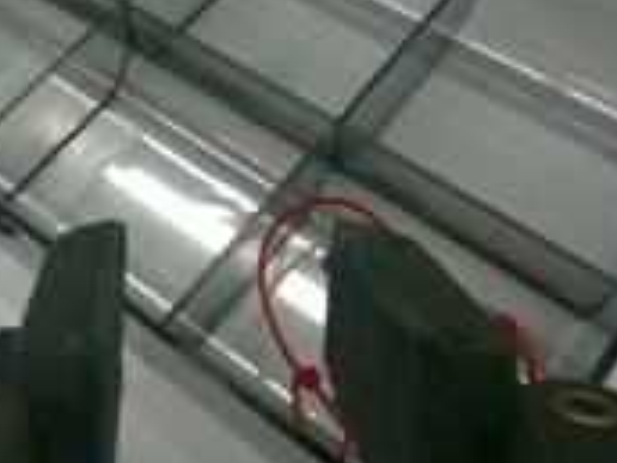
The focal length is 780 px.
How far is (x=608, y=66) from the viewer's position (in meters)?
0.206

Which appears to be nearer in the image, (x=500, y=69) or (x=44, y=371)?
(x=44, y=371)

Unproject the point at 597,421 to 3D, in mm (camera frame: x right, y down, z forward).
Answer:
(25, 17, 74)

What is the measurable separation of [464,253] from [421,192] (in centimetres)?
1.7

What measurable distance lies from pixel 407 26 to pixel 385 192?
2.17 inches

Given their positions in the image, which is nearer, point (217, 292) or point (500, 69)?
point (217, 292)

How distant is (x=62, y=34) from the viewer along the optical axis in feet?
0.662

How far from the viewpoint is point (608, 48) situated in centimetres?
20.8

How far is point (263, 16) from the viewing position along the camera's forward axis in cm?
20.9

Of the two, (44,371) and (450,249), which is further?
(450,249)

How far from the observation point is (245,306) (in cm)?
16.8

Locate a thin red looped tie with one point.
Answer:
[285, 299]

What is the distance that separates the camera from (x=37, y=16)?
20.4 cm

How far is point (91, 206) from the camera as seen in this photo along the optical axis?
179 mm

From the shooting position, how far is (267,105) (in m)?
0.184

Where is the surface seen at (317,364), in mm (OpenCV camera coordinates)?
(1, 27, 163)

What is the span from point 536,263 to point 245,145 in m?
0.069

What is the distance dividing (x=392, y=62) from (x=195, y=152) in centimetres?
4.9
